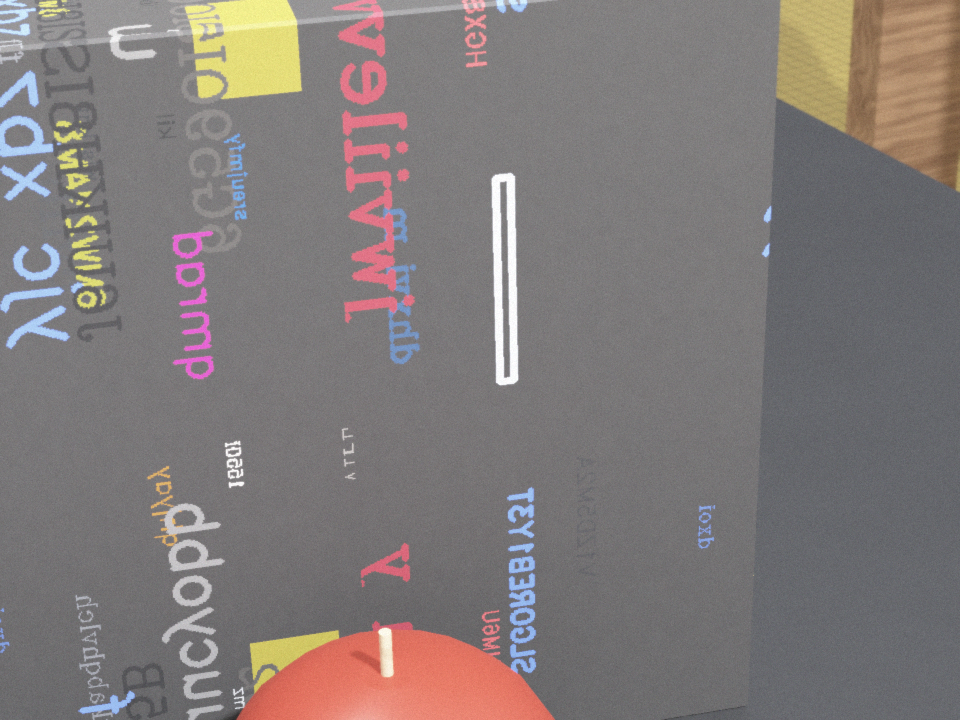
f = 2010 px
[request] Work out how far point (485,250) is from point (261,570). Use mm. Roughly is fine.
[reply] 91
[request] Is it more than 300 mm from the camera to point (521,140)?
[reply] yes
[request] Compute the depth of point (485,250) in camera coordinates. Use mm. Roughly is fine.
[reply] 433
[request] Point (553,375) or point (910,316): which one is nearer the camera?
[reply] point (553,375)
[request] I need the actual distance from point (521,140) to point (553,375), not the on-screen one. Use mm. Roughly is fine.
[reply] 57
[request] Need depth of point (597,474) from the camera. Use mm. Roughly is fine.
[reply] 465
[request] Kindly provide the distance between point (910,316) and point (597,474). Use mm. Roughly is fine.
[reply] 267
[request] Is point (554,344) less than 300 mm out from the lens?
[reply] no
